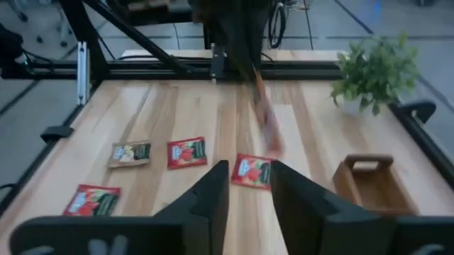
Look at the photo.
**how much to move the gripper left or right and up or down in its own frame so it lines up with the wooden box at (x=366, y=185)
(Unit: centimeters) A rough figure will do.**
Right 22 centimeters, then down 16 centimeters.

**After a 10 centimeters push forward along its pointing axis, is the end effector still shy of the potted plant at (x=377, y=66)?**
Yes.

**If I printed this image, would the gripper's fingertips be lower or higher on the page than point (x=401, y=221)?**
Higher.

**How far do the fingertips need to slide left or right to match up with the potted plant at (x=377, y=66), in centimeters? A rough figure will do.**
Right 26 centimeters.

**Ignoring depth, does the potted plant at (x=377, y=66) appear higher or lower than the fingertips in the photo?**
Higher.

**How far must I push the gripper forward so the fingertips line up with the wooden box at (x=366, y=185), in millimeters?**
226 millimeters.

